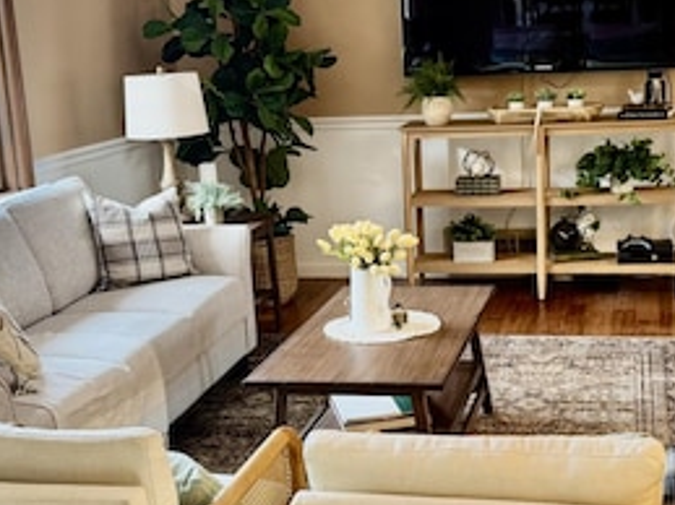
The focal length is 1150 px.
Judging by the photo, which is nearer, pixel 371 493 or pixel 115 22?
pixel 371 493

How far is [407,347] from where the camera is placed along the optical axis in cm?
355

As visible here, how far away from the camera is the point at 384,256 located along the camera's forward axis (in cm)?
367

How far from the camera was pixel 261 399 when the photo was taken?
14.7ft

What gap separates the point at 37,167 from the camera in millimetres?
5193

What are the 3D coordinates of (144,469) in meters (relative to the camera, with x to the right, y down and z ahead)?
(-0.32, 0.36, 1.93)

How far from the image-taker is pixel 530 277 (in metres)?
6.13

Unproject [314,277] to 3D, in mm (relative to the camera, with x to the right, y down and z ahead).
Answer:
(-131, 144, 6602)

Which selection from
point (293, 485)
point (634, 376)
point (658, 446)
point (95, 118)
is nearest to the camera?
point (658, 446)

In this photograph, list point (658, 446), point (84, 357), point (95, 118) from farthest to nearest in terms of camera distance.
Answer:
1. point (95, 118)
2. point (84, 357)
3. point (658, 446)

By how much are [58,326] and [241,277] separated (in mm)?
944

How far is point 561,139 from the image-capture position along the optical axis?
610 centimetres

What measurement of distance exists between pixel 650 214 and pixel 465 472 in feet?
15.0

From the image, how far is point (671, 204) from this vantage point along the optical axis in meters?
5.99

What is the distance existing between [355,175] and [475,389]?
2.57m

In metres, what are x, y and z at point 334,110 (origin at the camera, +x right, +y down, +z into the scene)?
(-0.01, -0.79, 6.39)

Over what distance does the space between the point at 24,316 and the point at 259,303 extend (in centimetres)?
191

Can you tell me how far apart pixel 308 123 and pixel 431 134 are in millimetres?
635

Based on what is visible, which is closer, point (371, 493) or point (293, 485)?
point (371, 493)

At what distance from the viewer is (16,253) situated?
13.7 feet

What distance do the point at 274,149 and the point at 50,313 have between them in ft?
6.92

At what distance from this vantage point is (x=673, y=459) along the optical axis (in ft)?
7.10

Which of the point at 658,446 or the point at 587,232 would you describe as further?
the point at 587,232
